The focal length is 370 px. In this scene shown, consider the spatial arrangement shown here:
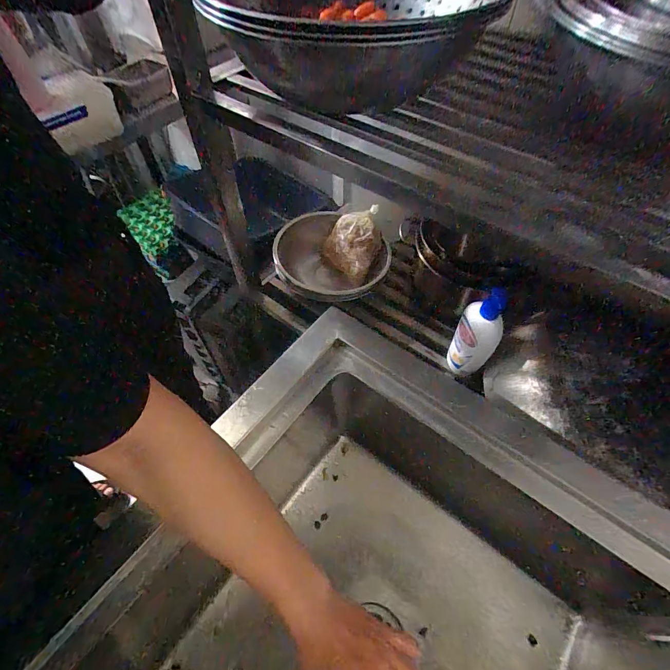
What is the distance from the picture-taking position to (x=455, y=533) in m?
0.67

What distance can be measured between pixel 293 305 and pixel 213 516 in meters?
0.58

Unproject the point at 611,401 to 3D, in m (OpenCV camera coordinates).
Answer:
(0.391, 0.093, 0.525)

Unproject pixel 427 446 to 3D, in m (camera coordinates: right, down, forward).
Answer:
(0.175, 0.212, 0.706)

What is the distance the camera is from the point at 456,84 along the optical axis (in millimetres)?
502

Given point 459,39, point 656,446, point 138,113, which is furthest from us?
point 138,113

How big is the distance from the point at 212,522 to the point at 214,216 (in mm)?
702

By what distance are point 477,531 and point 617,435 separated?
0.958ft

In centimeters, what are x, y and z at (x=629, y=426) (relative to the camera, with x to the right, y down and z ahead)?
(40.0, 12.5, 50.4)

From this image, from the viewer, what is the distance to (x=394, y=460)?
719 mm

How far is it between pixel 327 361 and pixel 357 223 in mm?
385

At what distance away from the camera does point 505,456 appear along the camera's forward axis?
0.48m

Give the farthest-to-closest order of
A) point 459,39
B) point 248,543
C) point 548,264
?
1. point 548,264
2. point 459,39
3. point 248,543

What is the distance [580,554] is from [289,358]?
56.5 centimetres

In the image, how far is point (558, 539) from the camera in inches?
24.30

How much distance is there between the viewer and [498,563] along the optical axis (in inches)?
25.00

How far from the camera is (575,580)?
23.34 inches

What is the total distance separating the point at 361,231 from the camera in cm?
80.0

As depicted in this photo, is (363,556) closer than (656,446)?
No

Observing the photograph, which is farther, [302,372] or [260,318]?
[260,318]

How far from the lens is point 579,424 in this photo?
1.757 feet

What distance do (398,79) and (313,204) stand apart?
1.696ft

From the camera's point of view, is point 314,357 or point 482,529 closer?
point 314,357
